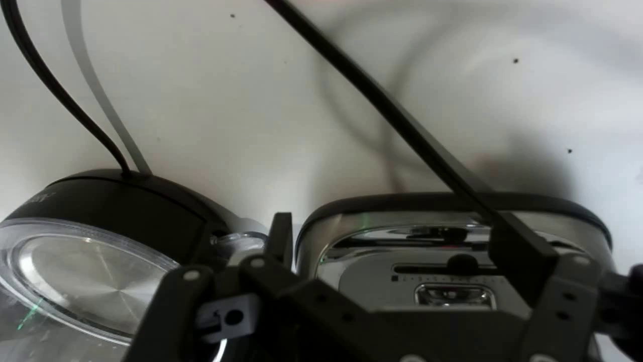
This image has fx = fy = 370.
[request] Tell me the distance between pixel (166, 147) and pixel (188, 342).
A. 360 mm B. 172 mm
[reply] B. 172 mm
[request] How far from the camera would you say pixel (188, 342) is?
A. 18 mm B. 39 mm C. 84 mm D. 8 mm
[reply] C. 84 mm
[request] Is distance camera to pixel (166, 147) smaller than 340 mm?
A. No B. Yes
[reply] B. Yes
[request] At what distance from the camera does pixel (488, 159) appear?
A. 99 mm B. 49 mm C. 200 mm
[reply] C. 200 mm
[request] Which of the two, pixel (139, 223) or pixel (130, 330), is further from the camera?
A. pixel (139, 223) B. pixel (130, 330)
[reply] B. pixel (130, 330)
